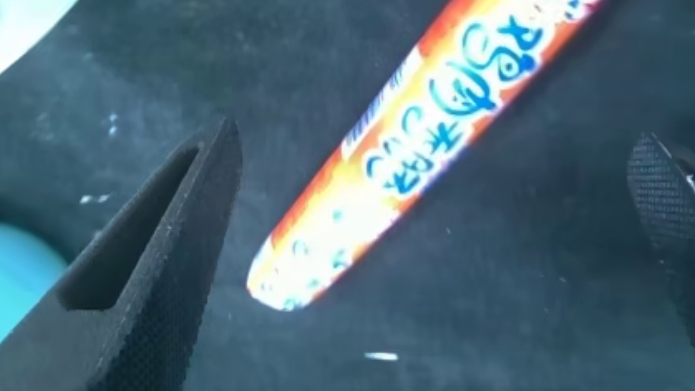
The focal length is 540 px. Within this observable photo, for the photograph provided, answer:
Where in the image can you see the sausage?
[440,108]

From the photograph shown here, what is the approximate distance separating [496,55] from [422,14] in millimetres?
31

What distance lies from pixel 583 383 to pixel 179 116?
19.2cm

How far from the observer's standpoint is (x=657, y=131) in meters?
0.15

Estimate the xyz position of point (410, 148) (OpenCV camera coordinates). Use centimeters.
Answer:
(1.7, -1.3, 14.7)

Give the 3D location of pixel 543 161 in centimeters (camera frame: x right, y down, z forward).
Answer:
(6.1, -1.1, 16.4)

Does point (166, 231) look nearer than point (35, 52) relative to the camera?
Yes

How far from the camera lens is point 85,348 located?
8.3cm

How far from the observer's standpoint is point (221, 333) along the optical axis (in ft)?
0.86

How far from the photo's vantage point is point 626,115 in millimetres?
147

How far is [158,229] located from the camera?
0.10 meters

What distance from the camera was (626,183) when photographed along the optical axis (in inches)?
6.32

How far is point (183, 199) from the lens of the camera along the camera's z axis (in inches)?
4.31

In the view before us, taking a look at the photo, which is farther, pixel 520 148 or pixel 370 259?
pixel 370 259

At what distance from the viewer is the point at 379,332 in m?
0.23

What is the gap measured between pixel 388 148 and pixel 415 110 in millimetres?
15

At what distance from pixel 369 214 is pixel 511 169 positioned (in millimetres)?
48

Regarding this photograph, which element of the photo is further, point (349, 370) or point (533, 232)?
point (349, 370)
